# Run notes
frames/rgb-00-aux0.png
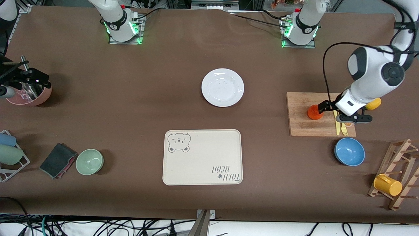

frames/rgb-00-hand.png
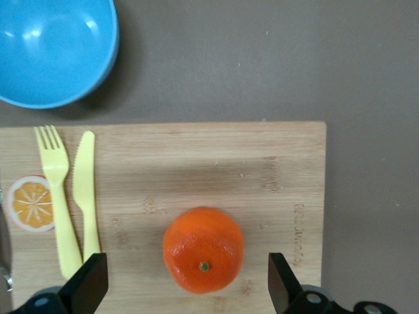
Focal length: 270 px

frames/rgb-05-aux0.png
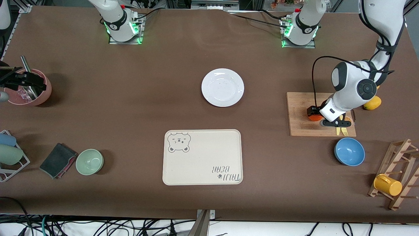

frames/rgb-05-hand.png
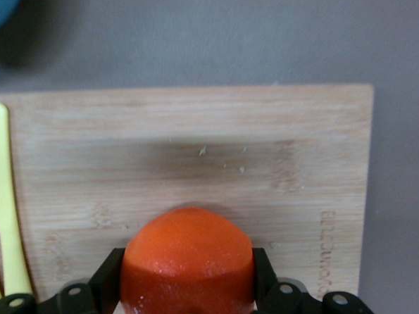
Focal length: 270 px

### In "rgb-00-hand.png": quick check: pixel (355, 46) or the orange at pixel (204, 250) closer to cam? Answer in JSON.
{"estimate": "orange at pixel (204, 250)"}

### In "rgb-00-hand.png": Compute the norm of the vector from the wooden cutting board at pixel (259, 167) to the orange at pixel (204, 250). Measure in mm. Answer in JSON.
{"estimate_mm": 100}

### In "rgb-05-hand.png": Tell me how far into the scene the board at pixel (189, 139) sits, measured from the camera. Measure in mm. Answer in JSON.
{"estimate_mm": 174}

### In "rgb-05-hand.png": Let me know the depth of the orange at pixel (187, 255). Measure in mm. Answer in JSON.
{"estimate_mm": 125}

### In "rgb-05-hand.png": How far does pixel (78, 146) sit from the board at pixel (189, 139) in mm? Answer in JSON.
{"estimate_mm": 71}

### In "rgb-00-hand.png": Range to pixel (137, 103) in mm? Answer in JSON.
{"estimate_mm": 277}

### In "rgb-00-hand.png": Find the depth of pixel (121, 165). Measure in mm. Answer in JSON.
{"estimate_mm": 271}

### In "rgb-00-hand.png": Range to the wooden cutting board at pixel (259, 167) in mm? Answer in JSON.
{"estimate_mm": 276}

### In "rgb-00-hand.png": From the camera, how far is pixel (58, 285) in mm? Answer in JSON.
{"estimate_mm": 282}

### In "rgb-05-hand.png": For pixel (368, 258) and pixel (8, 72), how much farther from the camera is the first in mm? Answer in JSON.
{"estimate_mm": 34}

